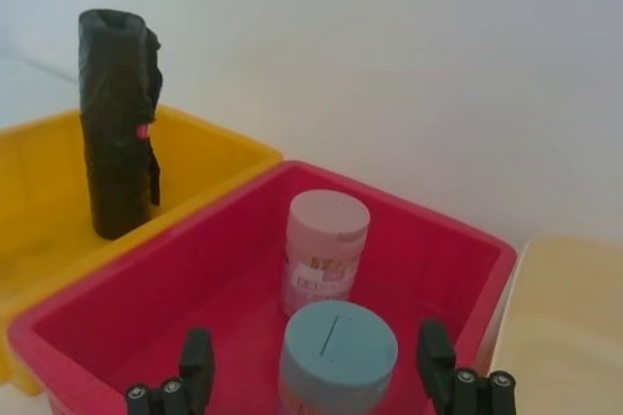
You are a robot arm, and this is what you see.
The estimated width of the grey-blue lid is 46 millimeters.
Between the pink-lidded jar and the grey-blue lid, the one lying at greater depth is the pink-lidded jar.
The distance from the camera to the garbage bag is 306 millimeters.
